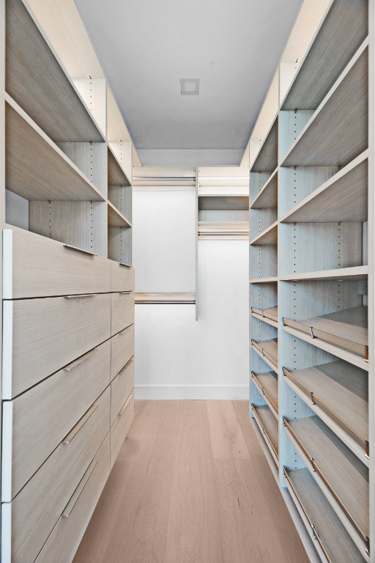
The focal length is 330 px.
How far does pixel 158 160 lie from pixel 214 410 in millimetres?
2451

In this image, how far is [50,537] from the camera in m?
0.94

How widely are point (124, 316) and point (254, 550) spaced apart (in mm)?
1309

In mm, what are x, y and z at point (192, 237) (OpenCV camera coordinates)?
(46, -417, 3117)

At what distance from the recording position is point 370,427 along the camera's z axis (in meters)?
0.79

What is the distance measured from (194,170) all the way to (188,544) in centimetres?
270

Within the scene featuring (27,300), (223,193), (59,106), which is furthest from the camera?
(223,193)

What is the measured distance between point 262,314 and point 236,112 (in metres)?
1.65

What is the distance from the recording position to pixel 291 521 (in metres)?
1.49

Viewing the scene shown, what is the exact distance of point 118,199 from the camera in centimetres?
244

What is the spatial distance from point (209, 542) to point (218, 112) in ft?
9.02

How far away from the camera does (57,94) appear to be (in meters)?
1.28

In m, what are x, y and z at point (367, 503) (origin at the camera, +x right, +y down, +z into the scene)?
(0.51, 0.63, 0.93)

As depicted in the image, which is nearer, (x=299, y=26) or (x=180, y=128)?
(x=299, y=26)

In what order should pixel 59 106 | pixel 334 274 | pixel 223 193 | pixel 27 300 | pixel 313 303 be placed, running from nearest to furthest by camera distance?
1. pixel 27 300
2. pixel 334 274
3. pixel 59 106
4. pixel 313 303
5. pixel 223 193

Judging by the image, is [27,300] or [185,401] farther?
[185,401]

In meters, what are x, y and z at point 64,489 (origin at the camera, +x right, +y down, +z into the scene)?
(-0.39, 0.67, 1.05)

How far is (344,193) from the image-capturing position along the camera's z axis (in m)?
1.11

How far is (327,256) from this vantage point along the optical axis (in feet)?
5.29

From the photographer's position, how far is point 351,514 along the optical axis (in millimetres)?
910

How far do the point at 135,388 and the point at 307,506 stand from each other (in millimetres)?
2088

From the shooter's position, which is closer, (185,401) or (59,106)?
(59,106)

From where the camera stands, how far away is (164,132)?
2.94m
